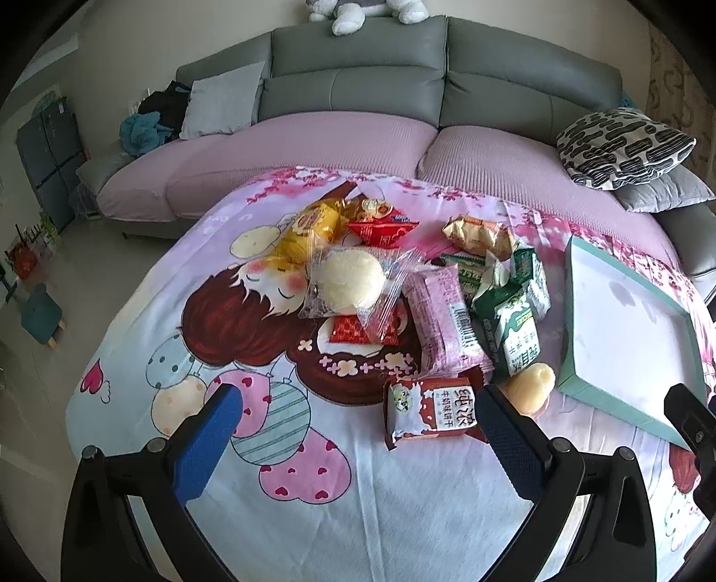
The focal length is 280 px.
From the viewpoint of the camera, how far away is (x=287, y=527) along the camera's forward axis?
14.4cm

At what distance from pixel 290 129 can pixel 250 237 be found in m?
0.595

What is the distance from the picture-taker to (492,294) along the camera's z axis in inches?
8.06

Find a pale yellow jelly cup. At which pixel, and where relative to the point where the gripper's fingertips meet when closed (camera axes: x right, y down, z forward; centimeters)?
(530, 394), offset (13.5, 3.2, 4.4)

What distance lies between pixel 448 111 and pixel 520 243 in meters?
0.843

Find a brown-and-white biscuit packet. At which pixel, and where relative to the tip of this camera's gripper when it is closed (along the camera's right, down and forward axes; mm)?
(430, 412), offset (51, 38, 47)

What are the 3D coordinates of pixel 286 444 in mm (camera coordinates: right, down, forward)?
(-53, 103, 185)

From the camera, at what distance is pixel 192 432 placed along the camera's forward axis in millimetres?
70

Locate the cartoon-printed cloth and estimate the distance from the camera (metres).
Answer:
[313, 515], 0.151 metres

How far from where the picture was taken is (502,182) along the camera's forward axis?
44.1 centimetres

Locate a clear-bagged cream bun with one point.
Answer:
(349, 280)

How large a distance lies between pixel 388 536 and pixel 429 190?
445 millimetres

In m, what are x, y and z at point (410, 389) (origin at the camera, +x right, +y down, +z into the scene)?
(0.038, 0.058, 0.188)

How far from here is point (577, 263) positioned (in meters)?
0.288

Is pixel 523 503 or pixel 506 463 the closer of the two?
pixel 506 463

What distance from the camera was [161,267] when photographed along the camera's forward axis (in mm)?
309

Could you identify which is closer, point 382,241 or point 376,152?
point 382,241

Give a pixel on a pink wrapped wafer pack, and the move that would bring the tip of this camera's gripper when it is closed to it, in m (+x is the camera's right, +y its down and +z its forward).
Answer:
(443, 323), offset (0.068, -0.023, 0.077)

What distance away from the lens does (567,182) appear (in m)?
0.431

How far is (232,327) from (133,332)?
0.142 metres

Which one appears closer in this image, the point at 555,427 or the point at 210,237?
the point at 555,427

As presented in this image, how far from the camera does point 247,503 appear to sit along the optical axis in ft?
0.503
